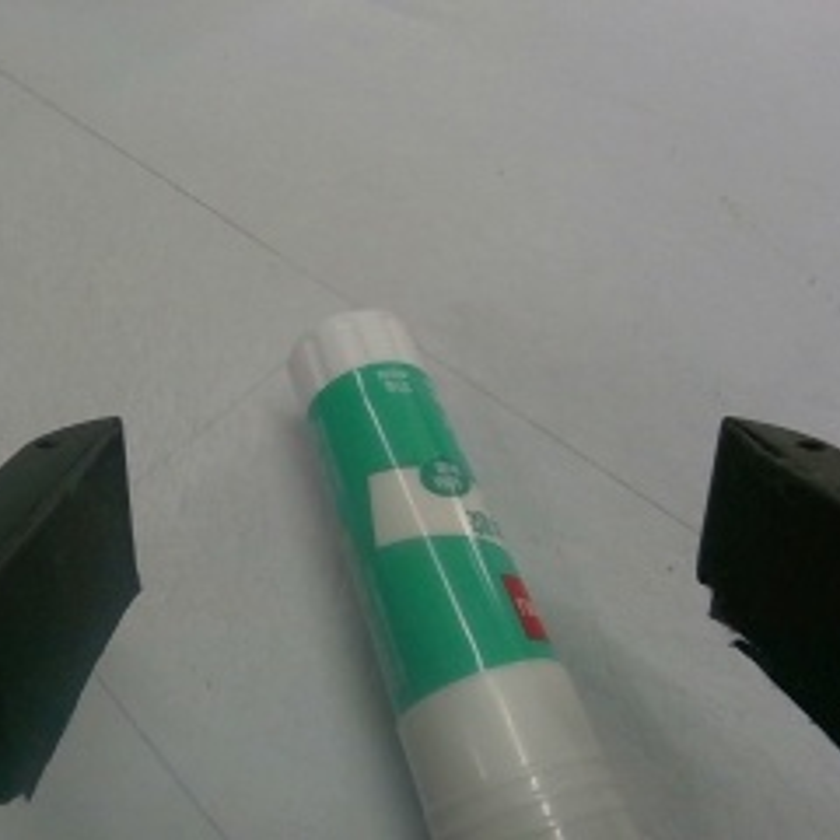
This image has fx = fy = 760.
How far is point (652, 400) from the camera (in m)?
0.159
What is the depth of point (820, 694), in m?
0.078
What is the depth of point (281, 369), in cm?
17.1
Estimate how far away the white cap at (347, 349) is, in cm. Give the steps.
True size: about 2.4 cm
Edge pixels: (288, 370), (407, 329)
Size in the image = sqrt((407 - 288)^2 + (370 - 329)^2) = 126 px
Depth = focal length * true size / size in the image = 760 * 2.4 / 126 = 14.5 cm
